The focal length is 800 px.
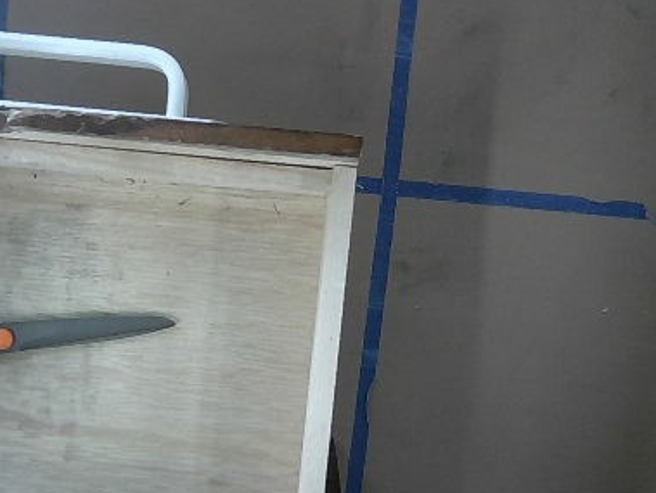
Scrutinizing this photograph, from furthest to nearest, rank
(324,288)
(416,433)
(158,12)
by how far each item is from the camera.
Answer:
1. (416,433)
2. (158,12)
3. (324,288)

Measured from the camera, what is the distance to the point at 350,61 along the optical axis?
1.568 ft

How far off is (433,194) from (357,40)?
0.10m

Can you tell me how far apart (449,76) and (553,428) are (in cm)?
22.6

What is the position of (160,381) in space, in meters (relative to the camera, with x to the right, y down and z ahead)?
(-0.077, 0.062, 0.364)

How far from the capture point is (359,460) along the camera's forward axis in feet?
1.66

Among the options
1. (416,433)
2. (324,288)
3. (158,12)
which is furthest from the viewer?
(416,433)

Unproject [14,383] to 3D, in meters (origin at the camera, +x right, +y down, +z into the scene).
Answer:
(-0.145, 0.063, 0.364)

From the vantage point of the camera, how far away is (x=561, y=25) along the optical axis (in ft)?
1.57

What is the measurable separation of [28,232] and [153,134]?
3.92 inches

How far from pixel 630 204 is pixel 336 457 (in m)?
0.24

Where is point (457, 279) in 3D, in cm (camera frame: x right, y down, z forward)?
(7.9, 2.0, 49.4)

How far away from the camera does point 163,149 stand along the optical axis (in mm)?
317

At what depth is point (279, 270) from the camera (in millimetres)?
364

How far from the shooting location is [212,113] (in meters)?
0.48

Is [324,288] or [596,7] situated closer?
[324,288]

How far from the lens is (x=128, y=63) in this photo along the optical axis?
1.093 ft

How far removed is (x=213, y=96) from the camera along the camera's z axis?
47.9 centimetres

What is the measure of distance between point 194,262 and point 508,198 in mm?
214

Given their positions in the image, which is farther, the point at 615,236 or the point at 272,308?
the point at 615,236

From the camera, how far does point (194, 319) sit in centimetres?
36.4

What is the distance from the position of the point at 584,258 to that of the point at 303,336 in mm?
213

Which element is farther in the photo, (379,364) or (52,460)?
(379,364)
